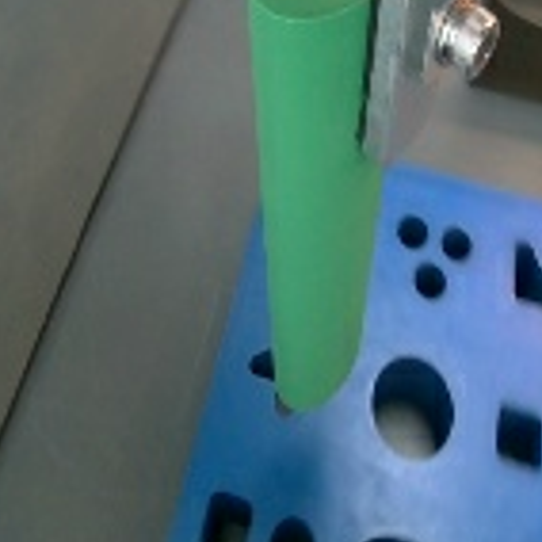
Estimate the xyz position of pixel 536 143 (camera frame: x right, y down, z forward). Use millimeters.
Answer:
(203, -73, 441)

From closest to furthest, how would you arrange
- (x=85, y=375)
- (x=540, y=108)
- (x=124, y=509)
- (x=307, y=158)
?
(x=307, y=158)
(x=124, y=509)
(x=85, y=375)
(x=540, y=108)

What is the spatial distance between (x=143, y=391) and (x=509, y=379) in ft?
0.714

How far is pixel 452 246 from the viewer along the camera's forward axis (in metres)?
0.371

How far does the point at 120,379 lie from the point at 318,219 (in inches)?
10.20

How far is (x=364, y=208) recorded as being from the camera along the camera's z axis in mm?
165

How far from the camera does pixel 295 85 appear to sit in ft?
0.417

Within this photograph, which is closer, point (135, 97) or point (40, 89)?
point (40, 89)

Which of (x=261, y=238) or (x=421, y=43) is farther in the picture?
(x=261, y=238)

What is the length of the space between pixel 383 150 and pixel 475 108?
359mm

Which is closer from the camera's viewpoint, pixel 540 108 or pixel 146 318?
pixel 146 318

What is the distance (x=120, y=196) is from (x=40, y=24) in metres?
0.105

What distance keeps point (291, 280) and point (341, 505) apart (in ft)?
0.488

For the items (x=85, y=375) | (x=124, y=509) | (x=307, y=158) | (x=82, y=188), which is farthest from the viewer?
(x=82, y=188)

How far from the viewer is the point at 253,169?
44.5cm

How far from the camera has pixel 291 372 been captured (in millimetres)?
224

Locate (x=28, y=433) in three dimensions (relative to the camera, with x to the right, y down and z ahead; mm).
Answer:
(-147, 73, 378)

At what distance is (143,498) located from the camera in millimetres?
360

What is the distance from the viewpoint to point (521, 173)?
0.431m

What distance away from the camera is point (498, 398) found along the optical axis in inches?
12.52

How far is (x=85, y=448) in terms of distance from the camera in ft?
1.222

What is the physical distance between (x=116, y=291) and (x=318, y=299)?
254 millimetres

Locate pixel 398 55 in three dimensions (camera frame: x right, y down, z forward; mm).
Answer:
(25, -32, 113)
